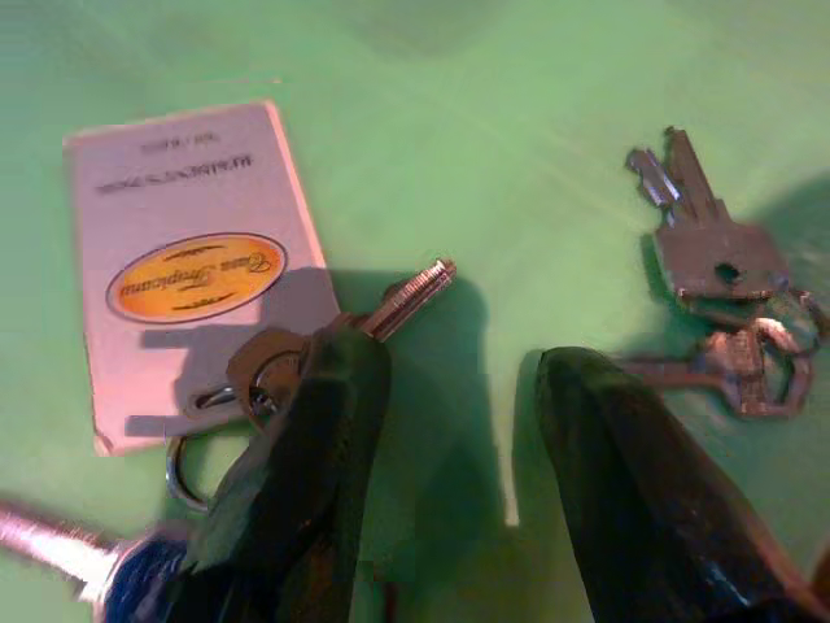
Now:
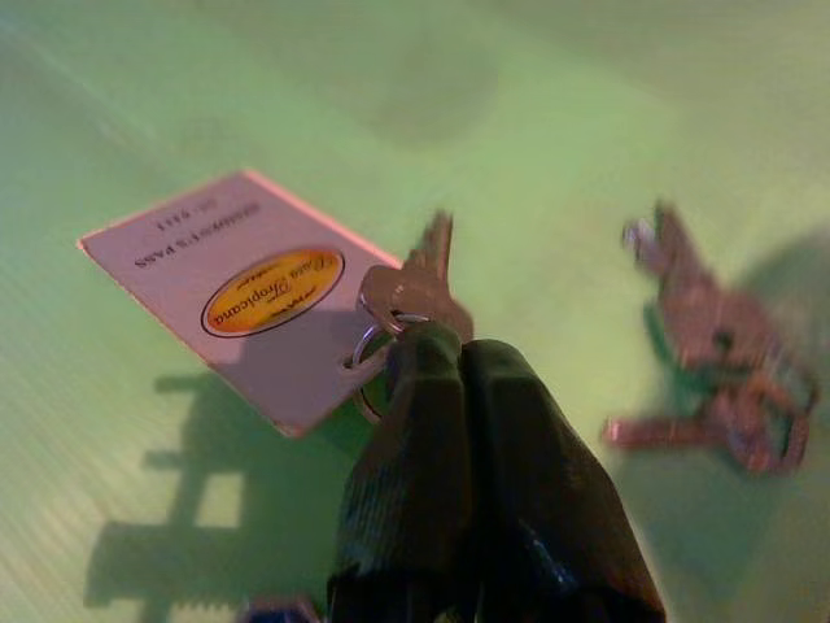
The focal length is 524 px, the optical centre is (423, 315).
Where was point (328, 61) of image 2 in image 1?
out of view
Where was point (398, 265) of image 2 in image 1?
moved
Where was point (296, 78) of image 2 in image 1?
out of view
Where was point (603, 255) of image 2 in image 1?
[601, 181]
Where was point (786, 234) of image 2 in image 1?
[809, 164]
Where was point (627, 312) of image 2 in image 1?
[622, 243]
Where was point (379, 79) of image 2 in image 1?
out of view
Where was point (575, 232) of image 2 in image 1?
[571, 157]
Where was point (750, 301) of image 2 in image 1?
[760, 236]
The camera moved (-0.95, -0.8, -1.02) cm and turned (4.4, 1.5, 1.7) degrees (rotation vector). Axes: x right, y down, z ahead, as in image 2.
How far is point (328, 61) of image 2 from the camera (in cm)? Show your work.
Match in image 1: out of view, so can't triangulate
Depth ~ 18.7 cm
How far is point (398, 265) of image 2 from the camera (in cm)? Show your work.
Match in image 1: it moved, so can't triangulate
Depth ~ 14.0 cm
